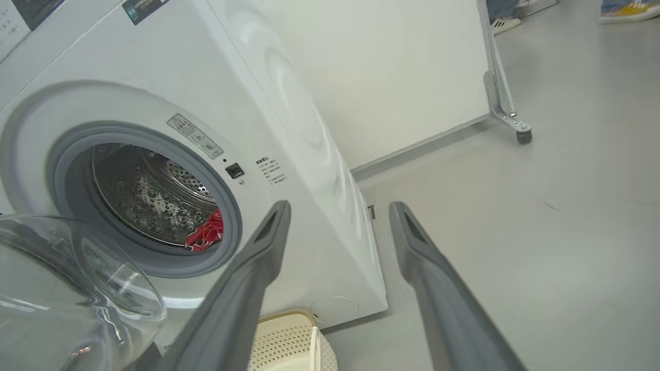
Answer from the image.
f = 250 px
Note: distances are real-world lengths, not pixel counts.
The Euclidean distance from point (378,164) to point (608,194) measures 0.681 meters.
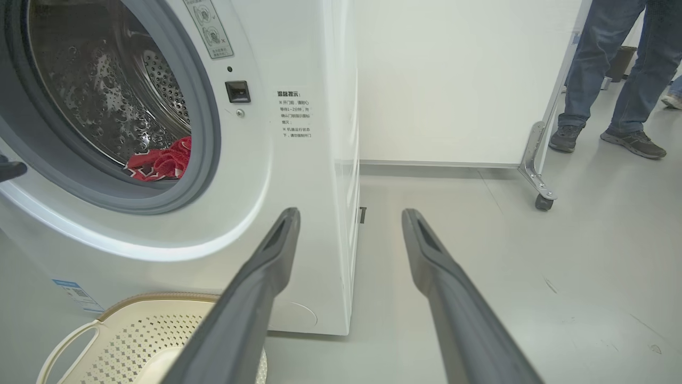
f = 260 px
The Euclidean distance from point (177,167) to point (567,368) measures 0.669 meters.
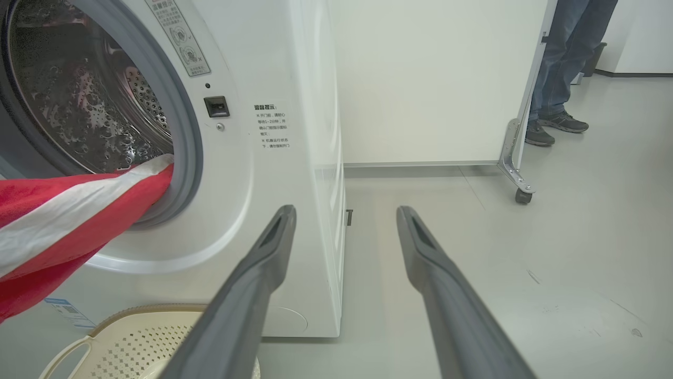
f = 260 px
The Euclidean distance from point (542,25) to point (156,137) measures 0.975 meters.
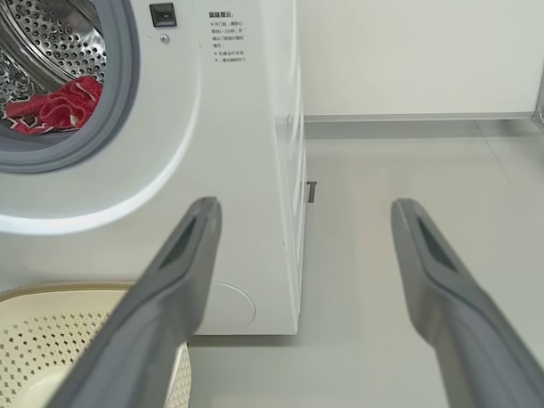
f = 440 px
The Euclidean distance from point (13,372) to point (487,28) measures 0.965 meters.
